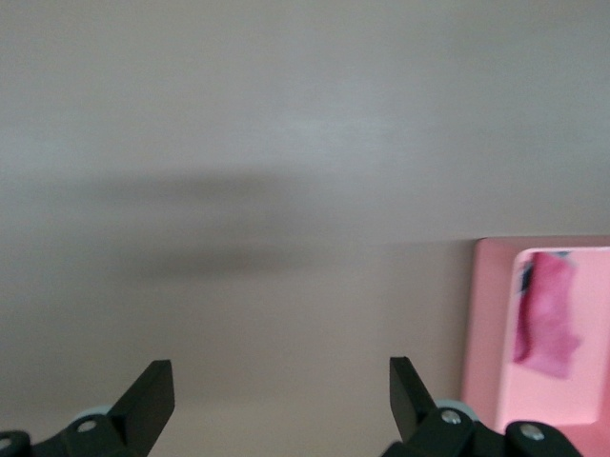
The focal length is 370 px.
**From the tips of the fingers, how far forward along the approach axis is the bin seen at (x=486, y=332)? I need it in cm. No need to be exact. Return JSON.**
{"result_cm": 31}

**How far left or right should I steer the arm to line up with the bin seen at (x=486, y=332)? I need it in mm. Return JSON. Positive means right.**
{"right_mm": 250}

